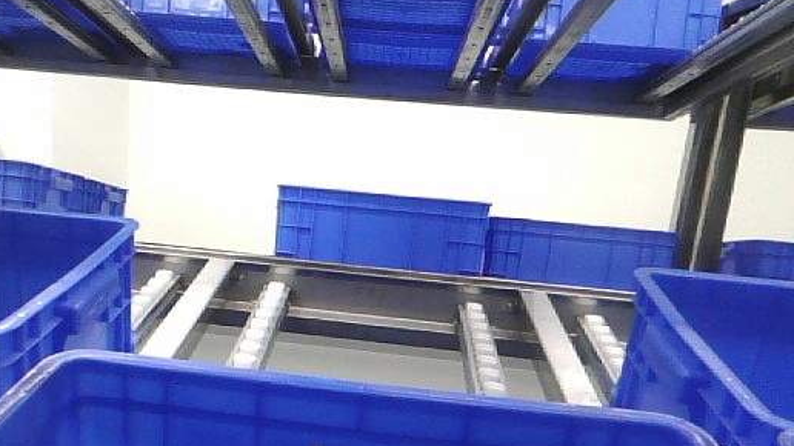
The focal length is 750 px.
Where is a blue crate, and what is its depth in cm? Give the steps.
Position in the image: (436, 236)
Edge pixels: (277, 221), (483, 239)
Span in pixels = √((483 - 277)² + (239 - 221)²) = 207 px
Real span ≈ 39.8 cm
Distance from the camera = focal length × real span / span in pixels = 750 × 39.8 / 207 = 144.2 cm
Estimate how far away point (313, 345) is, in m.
1.123
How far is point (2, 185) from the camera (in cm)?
152.1
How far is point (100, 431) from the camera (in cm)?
52.5
